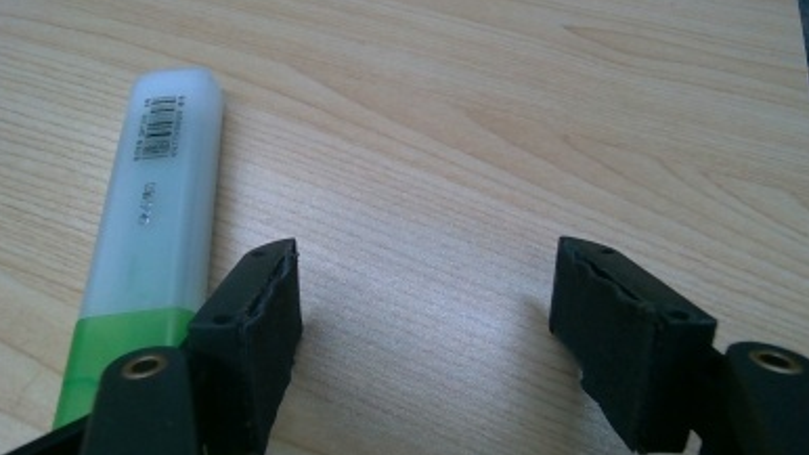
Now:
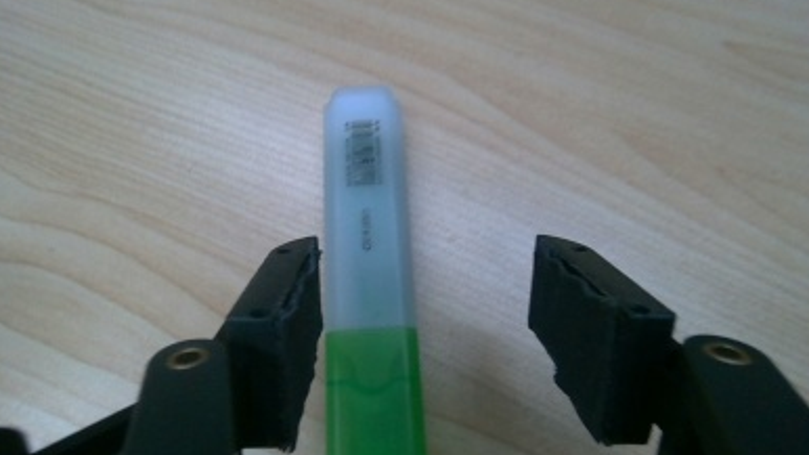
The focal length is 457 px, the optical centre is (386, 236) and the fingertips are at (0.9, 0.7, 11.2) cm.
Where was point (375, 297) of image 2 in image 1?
[143, 276]
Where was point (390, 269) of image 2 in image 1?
[168, 245]
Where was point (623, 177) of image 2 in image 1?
[465, 149]
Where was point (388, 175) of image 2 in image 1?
[185, 148]
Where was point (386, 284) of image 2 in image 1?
[160, 261]
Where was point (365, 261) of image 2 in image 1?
[139, 237]
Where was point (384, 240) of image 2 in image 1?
[167, 214]
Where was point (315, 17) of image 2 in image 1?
[152, 18]
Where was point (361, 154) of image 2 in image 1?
[157, 128]
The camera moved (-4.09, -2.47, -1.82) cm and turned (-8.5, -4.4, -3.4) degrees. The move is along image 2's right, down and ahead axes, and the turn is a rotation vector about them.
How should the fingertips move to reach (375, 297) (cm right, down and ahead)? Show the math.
Same point in image 1: (143, 276)
Lens distortion: small
With the camera's turn undone = (143, 276) rotated by (8.5, 4.4, 3.4) degrees = (186, 195)
Parallax in x = 186 - 375 = -189 px
Pixels from centre = 186 - 386 = -200 px
Depth = (focal length * move right - pixels from centre * move ahead) / parallax = (457 * (-4.09) - (-200) * (-1.82)) / (-189) = (-1869.13 - 364) / (-189) = -2233.13 / (-189) = 11.8 cm
Right of the camera = (x - centre x) * depth / focal length = (375 - 386) * 11.8 / 457 = -0.3 cm
Down from the camera = (y - centre y) * depth / focal length = (297 - 236) * 11.8 / 457 = 1.6 cm
Offset = (right, down, depth) - fingertips = (-0.3, 1.6, 11.8) - (0.9, 0.7, 11.2) = (-1.2, 0.9, 0.6) cm
If I closed now, would that point be between the fingertips? maybe
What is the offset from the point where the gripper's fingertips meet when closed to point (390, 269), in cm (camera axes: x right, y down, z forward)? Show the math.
Same point in image 1: (168, 245)
Lens distortion: small
With the camera's turn undone = (168, 245) rotated by (8.5, 4.4, 3.4) degrees = (210, 166)
Parallax in x = 210 - 390 = -180 px
Pixels from centre = 210 - 386 = -176 px
Depth = (focal length * move right - pixels from centre * move ahead) / parallax = (457 * (-4.09) - (-176) * (-1.82)) / (-180) = (-1869.13 - 320.32) / (-180) = -2189.45 / (-180) = 12.2 cm
Right of the camera = (x - centre x) * depth / focal length = (390 - 386) * 12.2 / 457 = 0.1 cm
Down from the camera = (y - centre y) * depth / focal length = (269 - 236) * 12.2 / 457 = 0.9 cm
Offset = (right, down, depth) - fingertips = (0.1, 0.9, 12.2) - (0.9, 0.7, 11.2) = (-0.8, 0.2, 1.0) cm
If I closed now, would that point be between the fingertips? maybe
